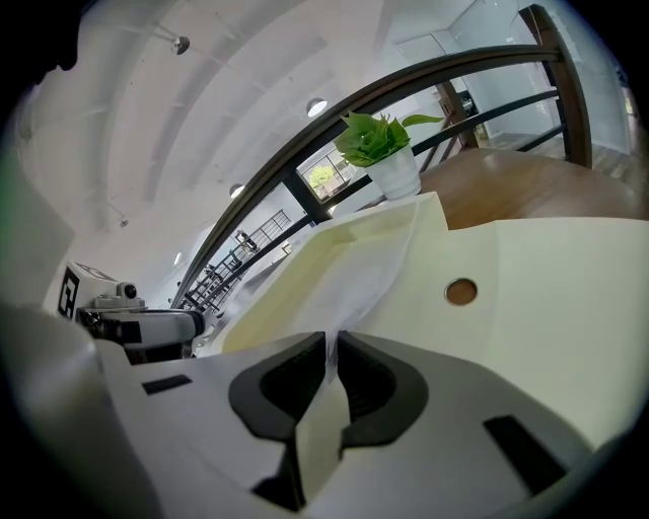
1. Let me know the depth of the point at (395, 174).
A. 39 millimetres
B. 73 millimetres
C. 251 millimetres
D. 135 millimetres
C
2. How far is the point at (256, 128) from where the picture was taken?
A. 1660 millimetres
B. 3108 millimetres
B
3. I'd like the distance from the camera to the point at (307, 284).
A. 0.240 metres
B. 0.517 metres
A
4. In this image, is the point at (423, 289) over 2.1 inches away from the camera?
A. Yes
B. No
A
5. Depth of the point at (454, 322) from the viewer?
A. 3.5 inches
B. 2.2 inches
A
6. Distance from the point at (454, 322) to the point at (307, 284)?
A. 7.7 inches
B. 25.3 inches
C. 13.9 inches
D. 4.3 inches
A
